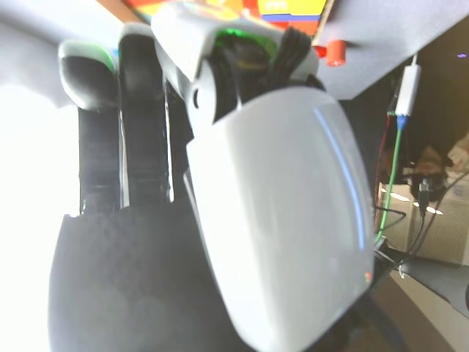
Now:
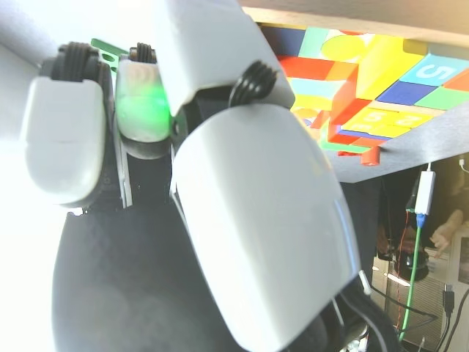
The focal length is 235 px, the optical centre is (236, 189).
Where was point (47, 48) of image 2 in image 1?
out of view
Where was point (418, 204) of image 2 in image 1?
[399, 106]
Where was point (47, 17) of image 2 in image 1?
out of view
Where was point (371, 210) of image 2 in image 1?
[380, 130]
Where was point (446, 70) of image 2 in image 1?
out of view
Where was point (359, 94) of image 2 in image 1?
out of view
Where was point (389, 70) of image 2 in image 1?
out of view
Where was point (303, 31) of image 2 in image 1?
out of view
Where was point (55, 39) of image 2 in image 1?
out of view
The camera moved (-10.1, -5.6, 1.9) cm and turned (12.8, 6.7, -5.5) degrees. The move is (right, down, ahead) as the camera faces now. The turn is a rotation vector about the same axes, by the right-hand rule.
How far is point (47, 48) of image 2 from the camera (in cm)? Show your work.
Match in image 1: out of view, so can't triangulate
Estimated depth ≈ 21.8 cm
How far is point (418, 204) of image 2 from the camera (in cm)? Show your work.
Match in image 1: (399, 106)
Lens distortion: too large to triangulate
Estimated depth ≈ 43.1 cm
